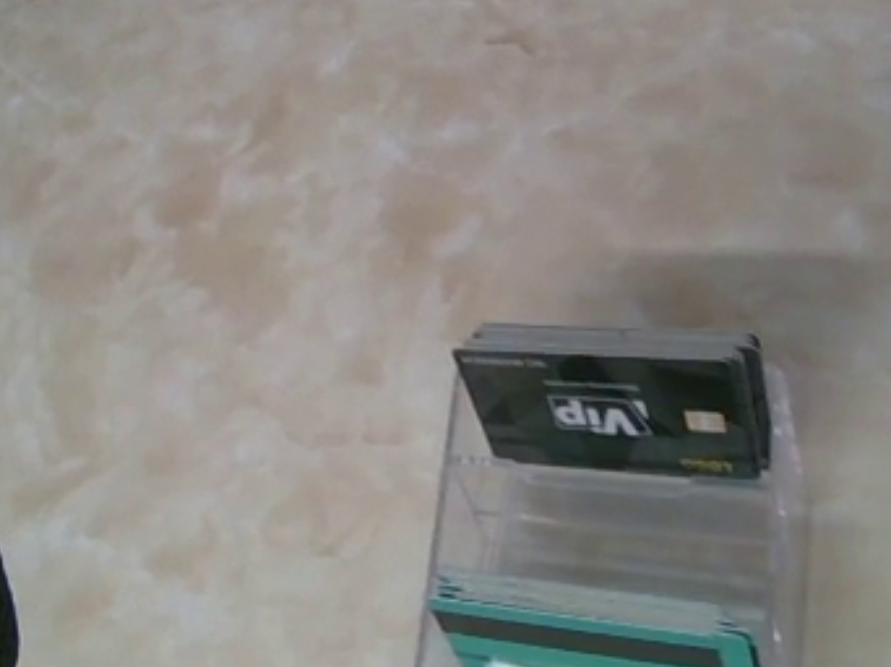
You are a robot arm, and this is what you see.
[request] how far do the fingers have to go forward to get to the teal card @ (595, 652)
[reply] The along-axis distance from the fingertips to the teal card @ (595, 652) works out to 13.8 cm.
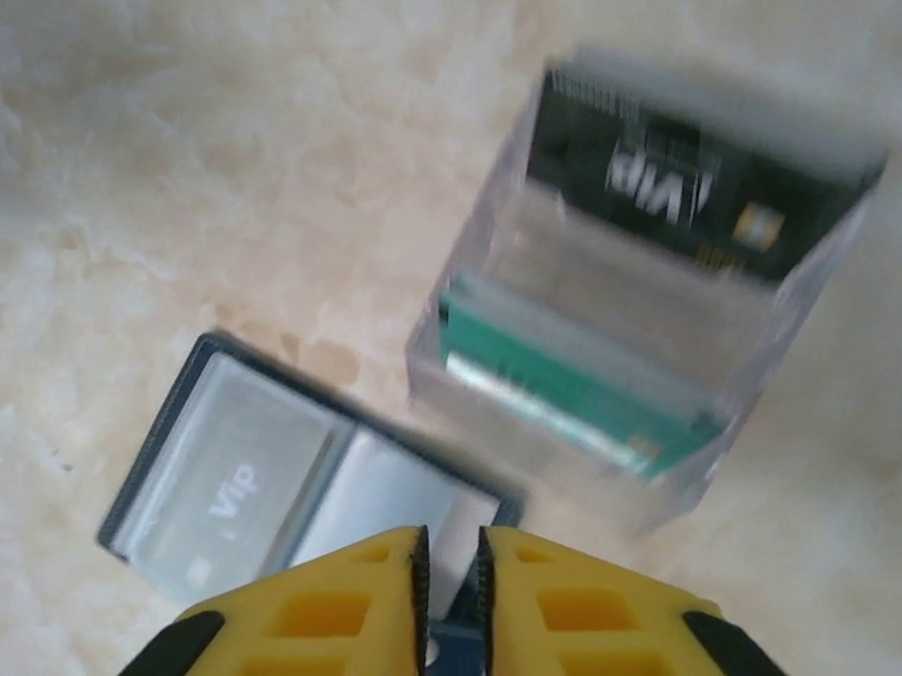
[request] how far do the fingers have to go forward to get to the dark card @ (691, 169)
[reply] The along-axis distance from the fingertips to the dark card @ (691, 169) works out to 9.8 cm.
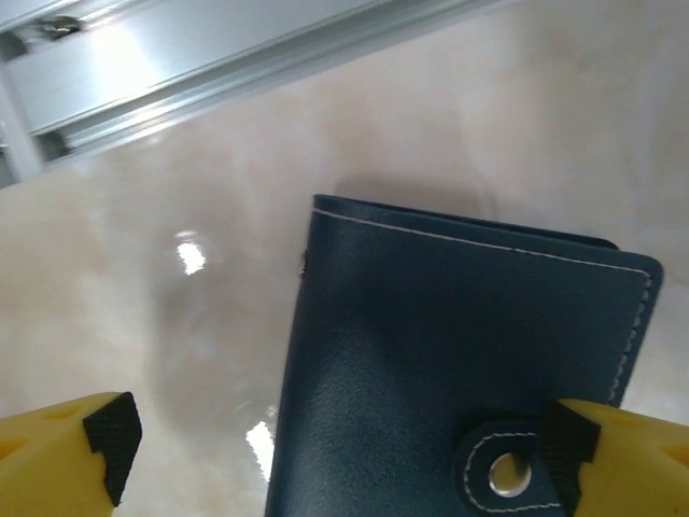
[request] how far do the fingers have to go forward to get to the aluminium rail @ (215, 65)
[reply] The along-axis distance from the fingertips to the aluminium rail @ (215, 65) works out to 5.7 cm.
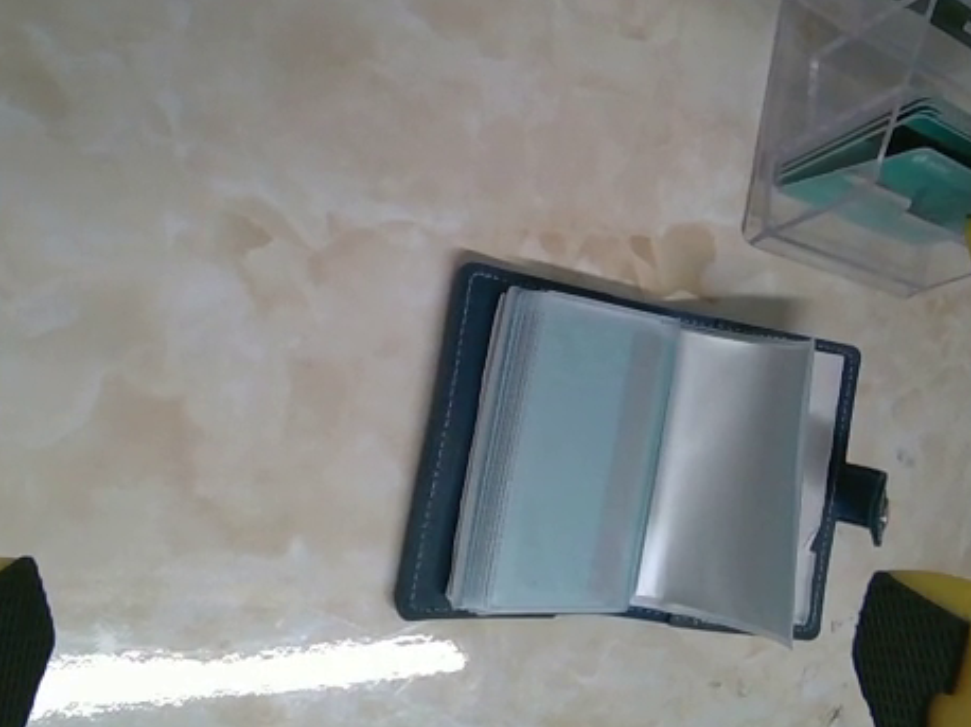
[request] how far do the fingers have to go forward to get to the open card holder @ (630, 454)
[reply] The along-axis distance from the fingertips to the open card holder @ (630, 454) works out to 14.7 cm.
